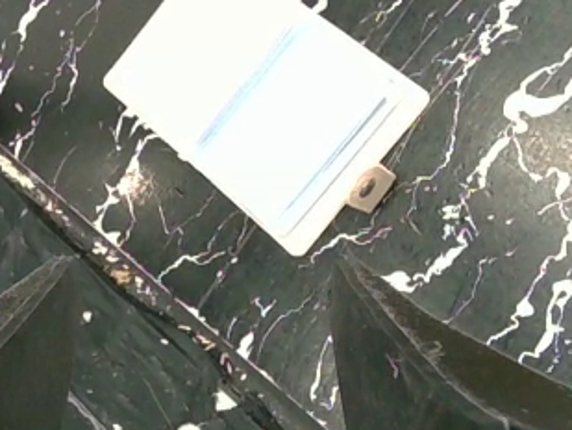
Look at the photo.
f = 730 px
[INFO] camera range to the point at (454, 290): 34.8 cm
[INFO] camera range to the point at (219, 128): 39.1 cm
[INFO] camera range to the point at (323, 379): 36.4 cm
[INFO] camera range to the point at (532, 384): 8.9 cm
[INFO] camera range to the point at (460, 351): 9.9 cm
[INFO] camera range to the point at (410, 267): 35.5 cm
